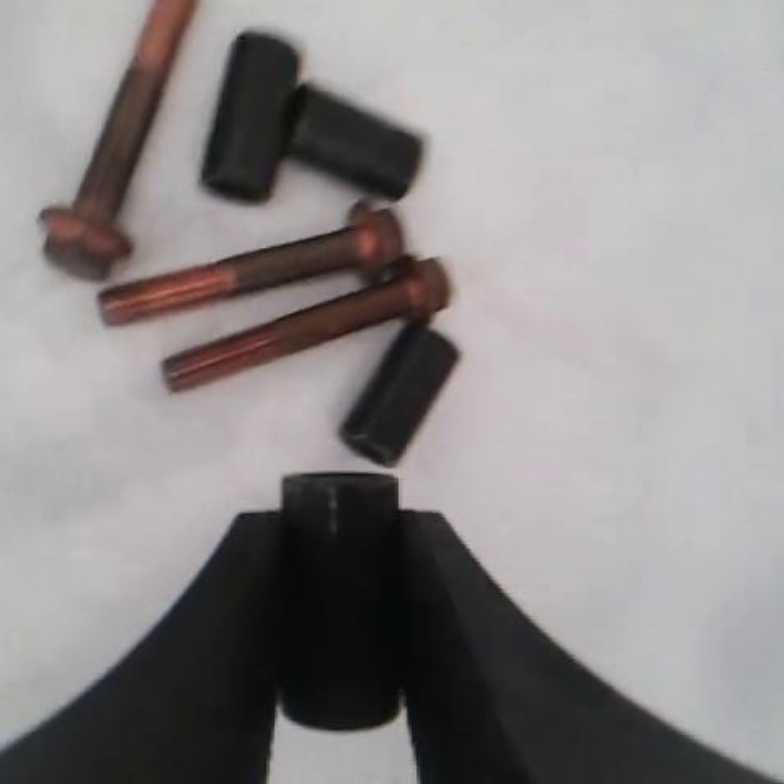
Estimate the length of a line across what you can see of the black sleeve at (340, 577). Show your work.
Physical size ≈ 3.1 cm
Edge pixels: (338, 731), (343, 473)
Size in the image = √((343 - 338)² + (731 - 473)²) = 258 px
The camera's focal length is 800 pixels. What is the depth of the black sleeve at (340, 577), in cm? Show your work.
Depth = focal length · physical size / size in the image = 800 · 3.1 / 258 = 9.6 cm
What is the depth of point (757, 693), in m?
0.240
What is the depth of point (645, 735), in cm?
6.4
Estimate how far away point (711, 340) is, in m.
0.233
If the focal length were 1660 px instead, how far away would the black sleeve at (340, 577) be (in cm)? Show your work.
Depth = focal length · physical size / size in the image = 1660 · 3.1 / 258 = 19.9 cm
